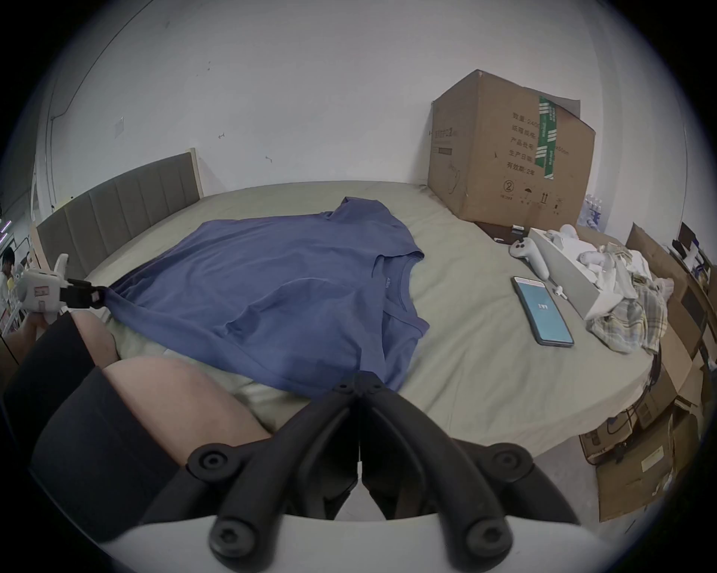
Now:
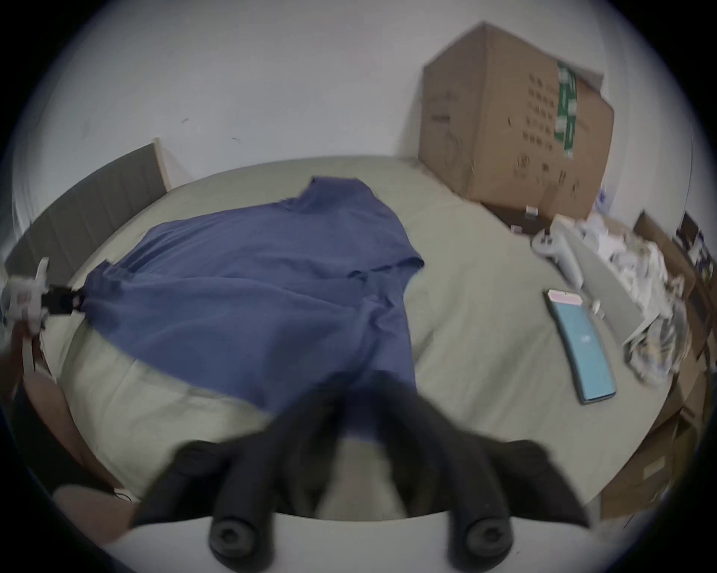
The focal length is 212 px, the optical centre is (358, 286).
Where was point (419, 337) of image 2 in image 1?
[416, 292]
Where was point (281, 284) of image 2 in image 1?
[332, 260]
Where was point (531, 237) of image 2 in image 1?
[510, 245]
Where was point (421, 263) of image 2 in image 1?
[422, 256]
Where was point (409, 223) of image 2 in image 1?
[415, 233]
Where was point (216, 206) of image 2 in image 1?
[261, 212]
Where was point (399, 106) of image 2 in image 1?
[412, 139]
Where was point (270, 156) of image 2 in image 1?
[299, 176]
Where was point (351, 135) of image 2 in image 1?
[370, 162]
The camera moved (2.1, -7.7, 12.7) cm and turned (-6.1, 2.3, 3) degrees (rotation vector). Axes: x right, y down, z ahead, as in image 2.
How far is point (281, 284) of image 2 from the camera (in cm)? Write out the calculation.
In image 1: (332, 260)
Lens distortion: small
Without the rotation = (332, 260) rotated by (6.1, -2.3, -3) degrees = (321, 238)
Shift in y = 238 − 284 = -46 px
Pixels from centre = 238 − 286 = -48 px
Depth = (focal length × move down − pixels from centre × move ahead) ÷ shift = (212 × (-7.7) − (-48) × 12.7) ÷ (-46) = (-1632.4 − (-609.6)) ÷ (-46) = -1022.8 ÷ (-46) = 22.2 cm
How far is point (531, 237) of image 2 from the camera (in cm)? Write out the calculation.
In image 1: (510, 245)
Lens distortion: too large to triangulate
Depth by eye ≈ 33.7 cm
